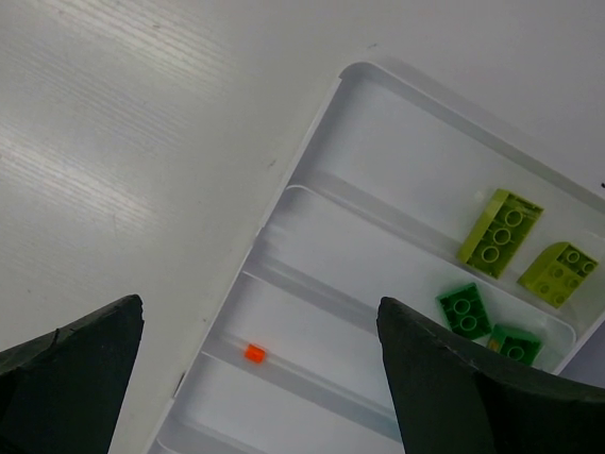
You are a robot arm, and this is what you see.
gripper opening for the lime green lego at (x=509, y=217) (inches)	1.5
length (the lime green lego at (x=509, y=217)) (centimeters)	6.2
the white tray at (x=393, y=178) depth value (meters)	0.333
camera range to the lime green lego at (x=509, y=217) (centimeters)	32.1
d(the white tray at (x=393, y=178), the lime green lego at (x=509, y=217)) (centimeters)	9.3
